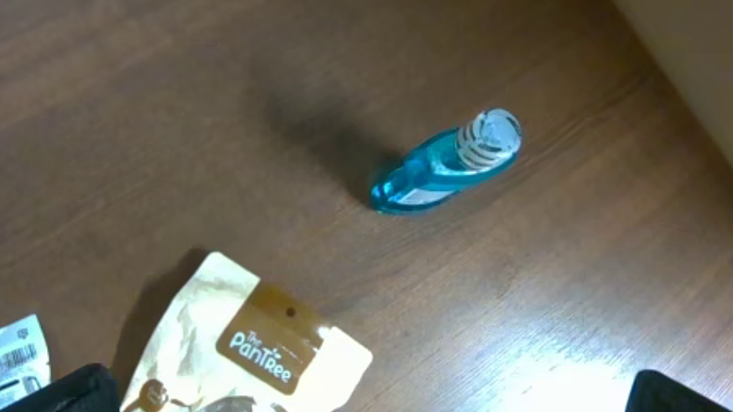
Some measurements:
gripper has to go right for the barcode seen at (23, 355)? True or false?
false

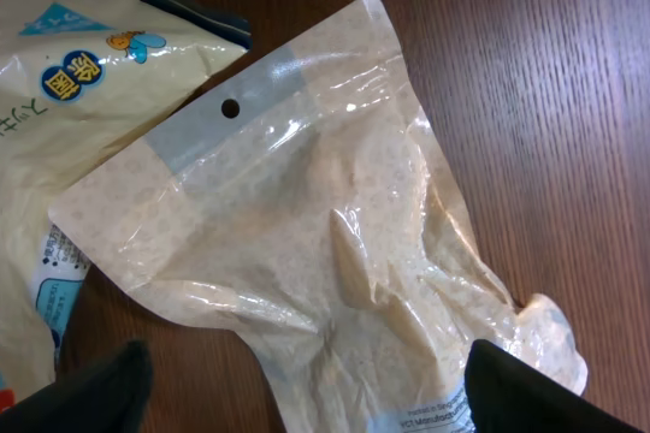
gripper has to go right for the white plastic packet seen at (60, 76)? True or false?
false

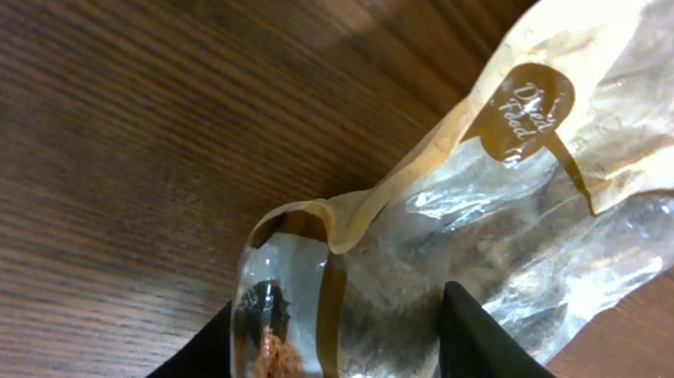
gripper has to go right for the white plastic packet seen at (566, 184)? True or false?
true

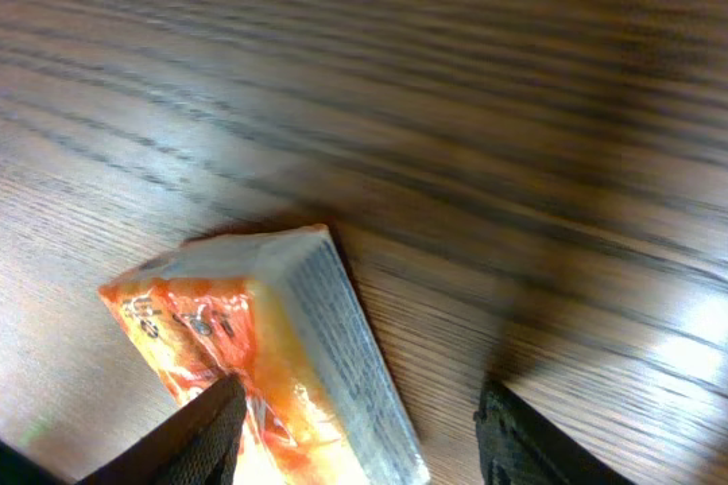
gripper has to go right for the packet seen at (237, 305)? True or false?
false

